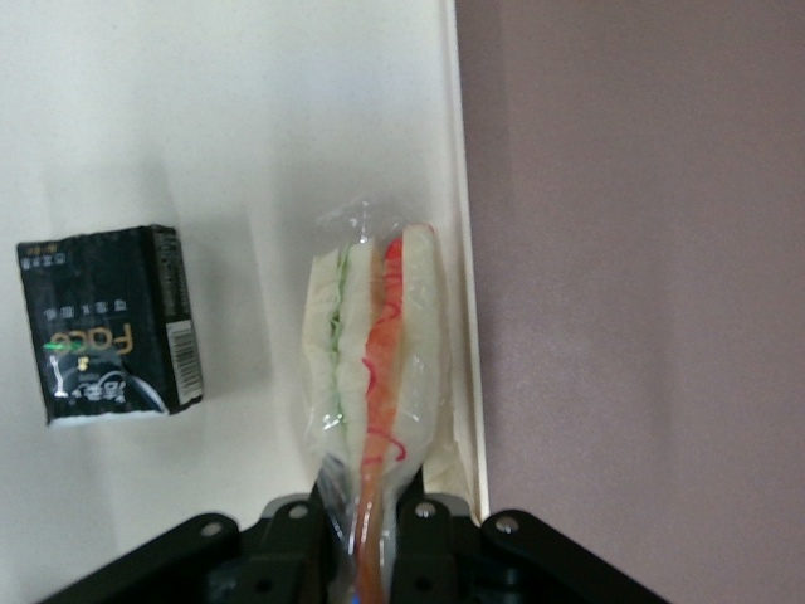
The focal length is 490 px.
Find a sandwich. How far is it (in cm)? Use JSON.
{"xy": [375, 359], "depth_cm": 13.3}
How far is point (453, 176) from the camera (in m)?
0.20
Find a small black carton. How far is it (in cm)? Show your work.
Location: (107, 322)
Edge pixels: (96, 232), (125, 414)
Size in the image = sqrt((125 - 96)^2 + (414 - 232)^2) = 184 px
True size: about 6.6 cm
Depth = focal length * true size / size in the image = 490 * 6.6 / 184 = 17.6 cm
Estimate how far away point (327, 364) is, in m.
0.14
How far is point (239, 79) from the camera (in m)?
0.20
